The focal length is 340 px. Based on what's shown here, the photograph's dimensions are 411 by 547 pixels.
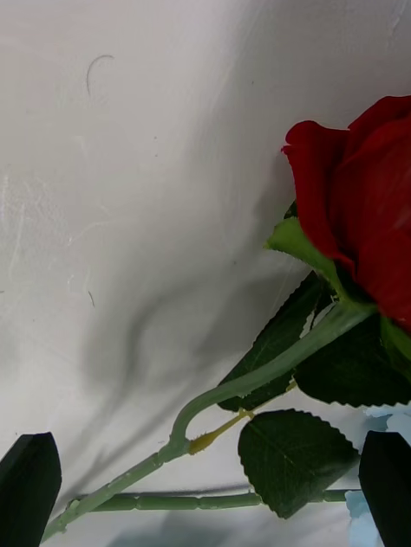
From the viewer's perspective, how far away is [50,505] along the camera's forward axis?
0.312 feet

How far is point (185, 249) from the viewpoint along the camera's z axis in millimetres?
107

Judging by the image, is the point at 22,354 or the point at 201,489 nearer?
the point at 22,354

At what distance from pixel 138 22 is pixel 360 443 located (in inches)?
7.84

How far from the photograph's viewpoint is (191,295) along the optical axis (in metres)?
0.115

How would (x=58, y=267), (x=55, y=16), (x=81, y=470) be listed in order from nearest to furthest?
(x=55, y=16) < (x=58, y=267) < (x=81, y=470)

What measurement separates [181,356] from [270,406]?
2.00 inches

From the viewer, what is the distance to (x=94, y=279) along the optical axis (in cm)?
10.7

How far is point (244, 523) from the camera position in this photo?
195mm

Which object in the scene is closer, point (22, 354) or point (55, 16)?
point (55, 16)

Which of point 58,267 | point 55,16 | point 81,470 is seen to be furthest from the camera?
point 81,470

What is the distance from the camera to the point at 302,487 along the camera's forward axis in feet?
0.341

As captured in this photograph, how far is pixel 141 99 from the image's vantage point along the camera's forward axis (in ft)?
0.280

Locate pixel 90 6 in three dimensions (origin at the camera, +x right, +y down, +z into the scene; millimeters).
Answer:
(-26, -60, 75)

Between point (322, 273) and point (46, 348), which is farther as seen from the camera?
point (46, 348)

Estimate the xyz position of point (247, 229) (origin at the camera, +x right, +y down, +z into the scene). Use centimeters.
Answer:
(1.3, -1.4, 10.7)

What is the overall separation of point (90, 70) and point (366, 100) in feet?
0.241

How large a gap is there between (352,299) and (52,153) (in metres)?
0.082

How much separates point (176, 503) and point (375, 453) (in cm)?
12.1

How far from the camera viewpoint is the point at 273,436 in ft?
0.360

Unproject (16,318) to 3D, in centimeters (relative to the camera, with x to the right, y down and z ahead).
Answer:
(-6.2, 1.5, 10.9)

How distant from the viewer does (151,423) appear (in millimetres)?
143
